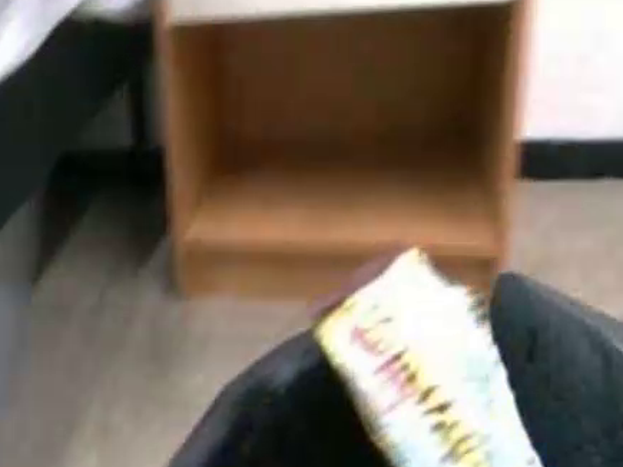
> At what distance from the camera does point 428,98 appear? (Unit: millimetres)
1118 millimetres.
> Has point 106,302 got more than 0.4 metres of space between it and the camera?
Yes.
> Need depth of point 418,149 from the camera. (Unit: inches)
42.3 inches.
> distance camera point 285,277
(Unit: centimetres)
90.0 centimetres.
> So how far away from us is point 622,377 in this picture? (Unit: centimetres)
11.5 centimetres.
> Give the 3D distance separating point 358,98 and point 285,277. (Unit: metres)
0.321 metres.
